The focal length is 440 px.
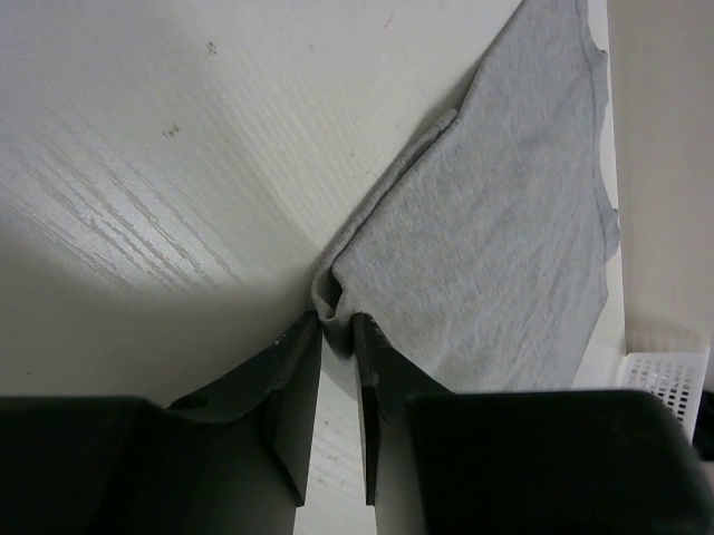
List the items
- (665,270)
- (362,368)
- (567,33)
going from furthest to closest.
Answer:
(665,270) > (567,33) > (362,368)

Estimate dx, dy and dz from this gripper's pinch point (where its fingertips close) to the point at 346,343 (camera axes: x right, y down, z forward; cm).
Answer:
(0.4, 1.0, 1.5)

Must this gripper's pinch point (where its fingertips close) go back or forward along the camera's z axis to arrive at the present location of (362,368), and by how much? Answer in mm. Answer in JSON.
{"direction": "back", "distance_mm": 52}

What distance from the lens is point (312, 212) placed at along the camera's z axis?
5.80 inches

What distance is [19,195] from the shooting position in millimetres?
87

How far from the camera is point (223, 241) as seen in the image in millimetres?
124

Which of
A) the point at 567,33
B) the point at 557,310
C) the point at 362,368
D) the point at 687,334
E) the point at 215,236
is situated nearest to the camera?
the point at 362,368

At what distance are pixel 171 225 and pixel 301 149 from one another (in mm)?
50

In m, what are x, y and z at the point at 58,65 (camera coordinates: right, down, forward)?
(-0.060, -0.043, 0.088)

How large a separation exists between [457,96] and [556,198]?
0.541 feet

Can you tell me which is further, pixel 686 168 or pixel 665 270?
pixel 665 270

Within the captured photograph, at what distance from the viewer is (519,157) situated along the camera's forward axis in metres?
0.266

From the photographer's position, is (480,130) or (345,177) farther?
(480,130)

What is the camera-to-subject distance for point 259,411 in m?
0.068

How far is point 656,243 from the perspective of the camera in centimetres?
55.9

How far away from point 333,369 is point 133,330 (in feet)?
0.261

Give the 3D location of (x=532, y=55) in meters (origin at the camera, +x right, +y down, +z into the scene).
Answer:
(0.111, -0.132, 0.259)

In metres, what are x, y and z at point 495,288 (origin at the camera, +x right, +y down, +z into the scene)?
(0.091, 0.009, 0.270)

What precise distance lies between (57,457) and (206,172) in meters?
0.096

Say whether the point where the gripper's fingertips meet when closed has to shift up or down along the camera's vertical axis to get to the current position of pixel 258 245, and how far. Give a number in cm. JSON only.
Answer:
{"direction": "up", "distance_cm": 2.5}

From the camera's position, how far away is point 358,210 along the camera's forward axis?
165 mm

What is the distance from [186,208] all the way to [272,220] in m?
0.029

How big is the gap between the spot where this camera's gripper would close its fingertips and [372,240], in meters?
0.039

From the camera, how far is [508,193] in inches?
10.28

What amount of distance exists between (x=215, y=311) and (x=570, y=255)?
351 mm

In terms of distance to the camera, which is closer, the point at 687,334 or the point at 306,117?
the point at 306,117

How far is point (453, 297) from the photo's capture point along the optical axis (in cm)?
22.9
